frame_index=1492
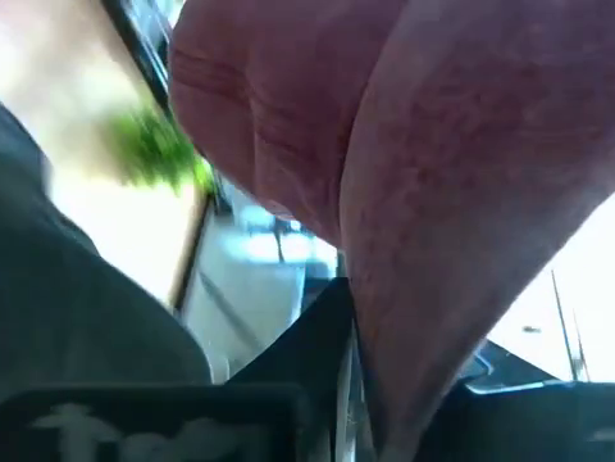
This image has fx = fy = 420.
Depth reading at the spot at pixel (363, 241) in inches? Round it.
4 inches
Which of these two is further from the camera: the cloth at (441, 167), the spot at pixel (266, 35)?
The spot at pixel (266, 35)
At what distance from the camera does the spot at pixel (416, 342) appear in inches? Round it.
3 inches
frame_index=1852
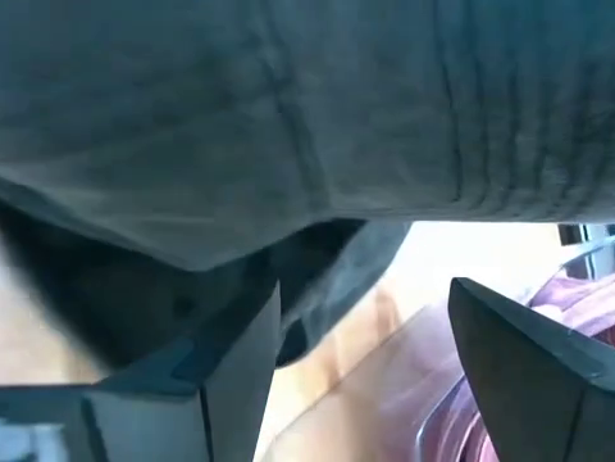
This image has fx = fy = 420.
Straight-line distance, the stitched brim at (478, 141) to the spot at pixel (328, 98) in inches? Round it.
1 inch
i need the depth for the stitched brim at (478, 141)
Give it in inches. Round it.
3 inches
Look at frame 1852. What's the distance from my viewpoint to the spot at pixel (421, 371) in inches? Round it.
11 inches
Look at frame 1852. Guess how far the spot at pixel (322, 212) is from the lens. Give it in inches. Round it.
4 inches
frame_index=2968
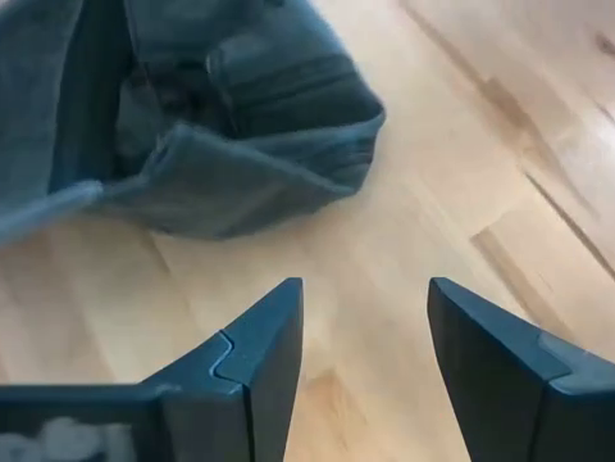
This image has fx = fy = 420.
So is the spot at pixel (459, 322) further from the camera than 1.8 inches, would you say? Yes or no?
Yes
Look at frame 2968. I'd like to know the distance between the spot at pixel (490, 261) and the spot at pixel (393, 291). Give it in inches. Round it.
2 inches
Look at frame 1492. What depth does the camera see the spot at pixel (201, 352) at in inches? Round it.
9 inches
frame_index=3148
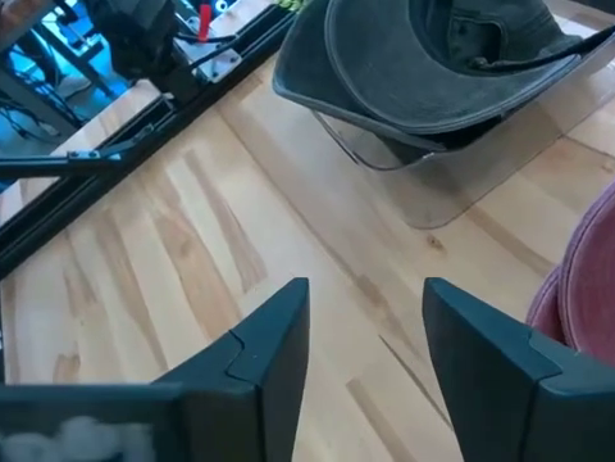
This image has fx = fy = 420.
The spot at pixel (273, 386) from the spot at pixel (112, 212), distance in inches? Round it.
22 inches
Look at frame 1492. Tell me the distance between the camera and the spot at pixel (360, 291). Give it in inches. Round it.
3 inches
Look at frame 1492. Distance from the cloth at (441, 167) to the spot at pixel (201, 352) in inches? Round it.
8 inches
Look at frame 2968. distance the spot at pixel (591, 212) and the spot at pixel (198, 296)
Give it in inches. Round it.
8 inches
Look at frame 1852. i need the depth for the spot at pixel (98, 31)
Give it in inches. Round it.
3 inches
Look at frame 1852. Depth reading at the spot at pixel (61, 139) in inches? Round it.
3 inches
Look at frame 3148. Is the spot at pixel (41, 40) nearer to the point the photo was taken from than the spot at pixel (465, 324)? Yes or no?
No
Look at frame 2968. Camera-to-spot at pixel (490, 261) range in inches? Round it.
8 inches
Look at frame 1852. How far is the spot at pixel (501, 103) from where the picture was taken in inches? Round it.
3 inches
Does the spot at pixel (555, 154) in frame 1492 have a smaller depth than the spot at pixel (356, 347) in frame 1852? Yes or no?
Yes
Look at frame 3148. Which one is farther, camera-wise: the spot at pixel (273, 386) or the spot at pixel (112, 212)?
The spot at pixel (112, 212)
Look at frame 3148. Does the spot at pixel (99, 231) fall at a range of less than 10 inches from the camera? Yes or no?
No
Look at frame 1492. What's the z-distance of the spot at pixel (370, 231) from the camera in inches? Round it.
3 inches
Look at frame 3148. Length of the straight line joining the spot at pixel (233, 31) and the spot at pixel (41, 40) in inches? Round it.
92 inches
